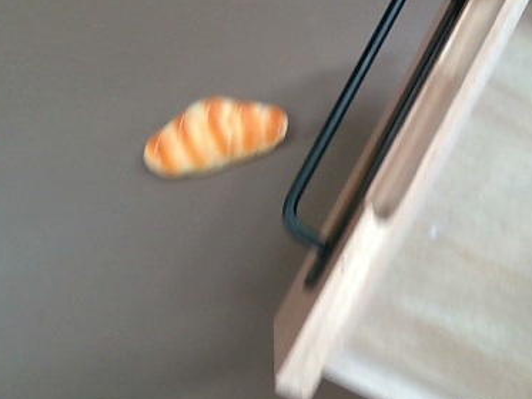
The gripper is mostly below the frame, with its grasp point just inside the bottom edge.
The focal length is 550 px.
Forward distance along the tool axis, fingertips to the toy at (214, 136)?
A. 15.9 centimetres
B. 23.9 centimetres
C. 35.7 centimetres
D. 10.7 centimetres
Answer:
C. 35.7 centimetres
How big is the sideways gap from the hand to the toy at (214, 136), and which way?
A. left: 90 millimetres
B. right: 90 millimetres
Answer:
A. left: 90 millimetres
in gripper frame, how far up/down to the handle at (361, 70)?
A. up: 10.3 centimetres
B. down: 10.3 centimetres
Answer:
A. up: 10.3 centimetres
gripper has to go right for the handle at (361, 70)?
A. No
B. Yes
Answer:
B. Yes
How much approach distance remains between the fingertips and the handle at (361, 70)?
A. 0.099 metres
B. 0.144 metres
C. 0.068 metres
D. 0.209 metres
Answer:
B. 0.144 metres
